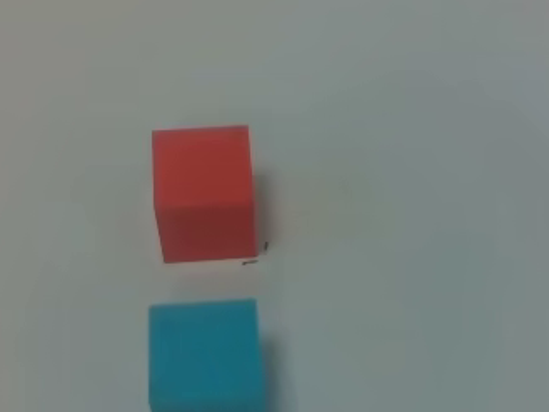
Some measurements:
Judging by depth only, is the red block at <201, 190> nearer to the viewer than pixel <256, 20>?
Yep

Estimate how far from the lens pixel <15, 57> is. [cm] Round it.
Pixel <15, 57> sits about 51 cm away.

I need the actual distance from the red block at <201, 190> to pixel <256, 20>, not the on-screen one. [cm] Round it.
They're about 15 cm apart.

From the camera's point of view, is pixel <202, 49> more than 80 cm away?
Nope

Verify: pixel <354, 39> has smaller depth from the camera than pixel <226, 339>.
Nope

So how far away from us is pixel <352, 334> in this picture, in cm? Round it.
That's 41 cm.

